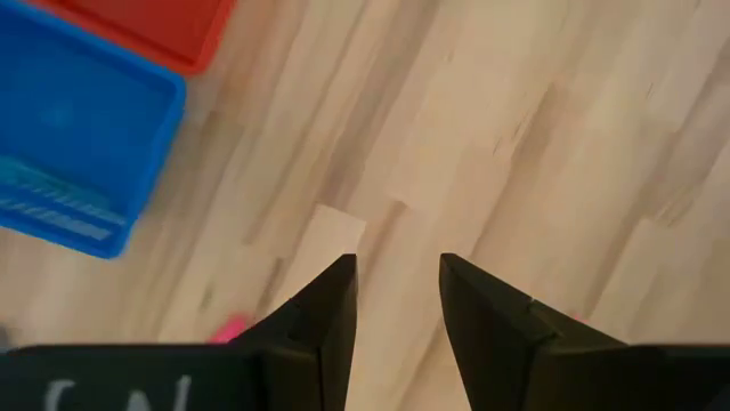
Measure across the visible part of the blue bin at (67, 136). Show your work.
True size ≈ 11.4 cm
Edge pixels: (24, 233), (99, 38)
Apparent size = sqrt((99 - 24)^2 + (233 - 38)^2) = 209 px
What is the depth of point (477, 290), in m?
0.08
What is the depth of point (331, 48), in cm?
26.8
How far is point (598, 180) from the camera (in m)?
0.32
